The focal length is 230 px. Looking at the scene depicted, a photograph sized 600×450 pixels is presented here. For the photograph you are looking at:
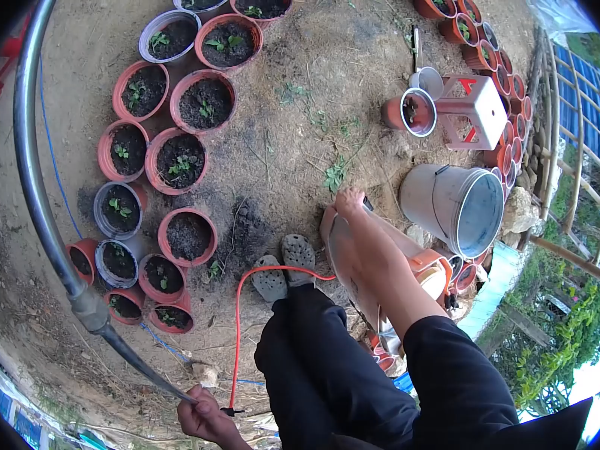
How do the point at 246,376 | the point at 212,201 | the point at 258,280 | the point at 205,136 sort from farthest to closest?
the point at 246,376 → the point at 258,280 → the point at 212,201 → the point at 205,136

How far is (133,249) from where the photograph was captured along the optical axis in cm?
57.7

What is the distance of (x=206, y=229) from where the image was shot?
2.165 ft

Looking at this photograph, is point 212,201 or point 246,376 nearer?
point 212,201

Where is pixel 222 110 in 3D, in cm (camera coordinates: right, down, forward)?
(-20.3, -30.0, 53.0)

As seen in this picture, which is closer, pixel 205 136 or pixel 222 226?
pixel 205 136

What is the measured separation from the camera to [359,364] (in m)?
0.36

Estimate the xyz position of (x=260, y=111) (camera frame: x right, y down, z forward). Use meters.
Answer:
(-0.122, -0.351, 0.651)

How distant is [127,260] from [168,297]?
18.0cm

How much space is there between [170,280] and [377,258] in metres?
0.61

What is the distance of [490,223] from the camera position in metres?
0.67

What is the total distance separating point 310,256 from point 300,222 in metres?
0.13

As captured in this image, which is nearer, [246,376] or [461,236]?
[461,236]

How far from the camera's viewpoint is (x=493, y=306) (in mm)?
1333

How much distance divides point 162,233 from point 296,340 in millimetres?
457

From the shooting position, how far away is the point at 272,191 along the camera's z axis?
76.3cm

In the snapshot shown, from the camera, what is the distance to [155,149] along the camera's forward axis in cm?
50.7

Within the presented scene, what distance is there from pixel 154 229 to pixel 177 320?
33.6cm

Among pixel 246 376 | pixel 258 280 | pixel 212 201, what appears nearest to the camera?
pixel 212 201

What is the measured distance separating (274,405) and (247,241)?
53.8 centimetres

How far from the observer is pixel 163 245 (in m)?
0.58

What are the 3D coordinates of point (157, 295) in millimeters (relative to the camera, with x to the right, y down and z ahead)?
(-455, 220, 611)

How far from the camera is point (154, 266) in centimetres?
62.1
